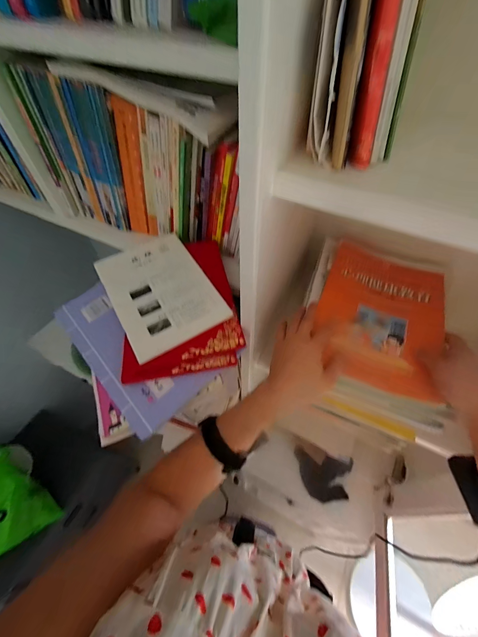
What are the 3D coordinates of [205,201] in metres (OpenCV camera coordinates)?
(-0.053, -0.198, 0.446)

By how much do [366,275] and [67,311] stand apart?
0.514 metres

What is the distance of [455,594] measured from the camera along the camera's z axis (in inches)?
28.20

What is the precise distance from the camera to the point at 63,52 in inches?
13.77

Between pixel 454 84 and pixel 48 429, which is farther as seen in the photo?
pixel 48 429

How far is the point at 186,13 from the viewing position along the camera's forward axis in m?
0.285

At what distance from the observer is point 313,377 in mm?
350

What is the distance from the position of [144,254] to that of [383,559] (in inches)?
32.11

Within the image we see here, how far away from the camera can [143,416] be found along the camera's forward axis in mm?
378

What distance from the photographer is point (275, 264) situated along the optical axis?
56.1cm

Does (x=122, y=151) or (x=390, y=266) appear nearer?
(x=122, y=151)

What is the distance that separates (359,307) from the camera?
0.429 m

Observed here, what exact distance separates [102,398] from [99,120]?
40.7 centimetres

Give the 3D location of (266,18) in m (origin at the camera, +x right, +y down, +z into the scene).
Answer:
(0.016, -0.171, 0.144)

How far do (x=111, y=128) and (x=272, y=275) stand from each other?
369 mm

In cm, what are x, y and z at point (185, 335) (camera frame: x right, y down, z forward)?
(-7.3, 2.1, 39.1)

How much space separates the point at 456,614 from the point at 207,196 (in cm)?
108.5

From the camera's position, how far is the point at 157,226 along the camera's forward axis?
0.538 m

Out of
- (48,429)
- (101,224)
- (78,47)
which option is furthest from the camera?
(48,429)

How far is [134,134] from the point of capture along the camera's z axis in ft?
1.305

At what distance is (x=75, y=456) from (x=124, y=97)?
1.436 meters

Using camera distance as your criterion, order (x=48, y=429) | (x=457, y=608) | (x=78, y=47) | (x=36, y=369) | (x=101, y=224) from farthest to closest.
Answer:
1. (x=48, y=429)
2. (x=36, y=369)
3. (x=457, y=608)
4. (x=101, y=224)
5. (x=78, y=47)

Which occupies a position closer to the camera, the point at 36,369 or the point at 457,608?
the point at 457,608
